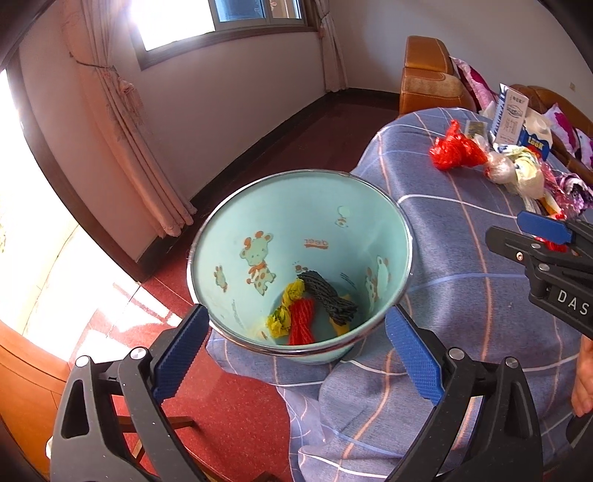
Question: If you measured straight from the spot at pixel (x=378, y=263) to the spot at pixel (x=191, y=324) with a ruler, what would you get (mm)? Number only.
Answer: 256

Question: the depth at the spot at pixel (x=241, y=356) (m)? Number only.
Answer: 0.361

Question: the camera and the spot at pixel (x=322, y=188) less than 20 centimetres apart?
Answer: no

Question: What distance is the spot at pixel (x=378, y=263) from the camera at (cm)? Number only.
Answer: 29.0

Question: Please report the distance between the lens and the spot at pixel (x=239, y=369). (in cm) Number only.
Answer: 36.0

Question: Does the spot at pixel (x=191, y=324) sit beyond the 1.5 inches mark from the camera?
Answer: yes

